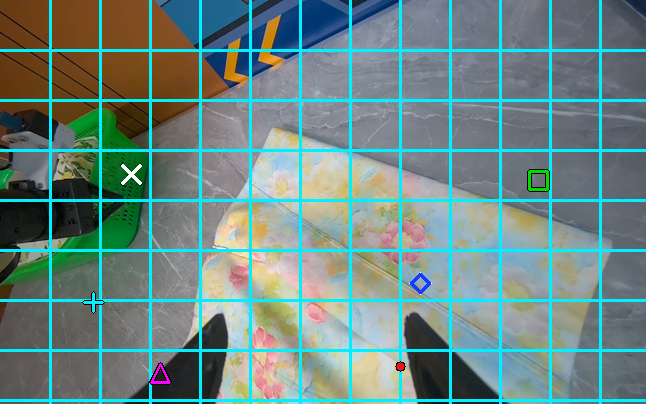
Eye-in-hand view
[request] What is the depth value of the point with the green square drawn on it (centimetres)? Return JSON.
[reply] {"estimate_cm": 22.4}
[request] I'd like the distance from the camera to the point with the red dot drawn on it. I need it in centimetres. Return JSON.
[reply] {"estimate_cm": 20.8}
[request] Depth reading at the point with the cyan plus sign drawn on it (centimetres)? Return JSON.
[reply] {"estimate_cm": 39.3}
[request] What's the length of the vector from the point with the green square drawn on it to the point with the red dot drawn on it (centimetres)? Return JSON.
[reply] {"estimate_cm": 21.6}
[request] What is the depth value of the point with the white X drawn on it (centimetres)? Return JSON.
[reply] {"estimate_cm": 42.1}
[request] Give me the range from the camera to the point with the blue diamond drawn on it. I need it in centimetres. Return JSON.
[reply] {"estimate_cm": 23.1}
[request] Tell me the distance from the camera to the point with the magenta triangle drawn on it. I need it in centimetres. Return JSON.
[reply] {"estimate_cm": 6.5}
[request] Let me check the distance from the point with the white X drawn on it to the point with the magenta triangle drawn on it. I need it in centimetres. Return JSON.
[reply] {"estimate_cm": 47.2}
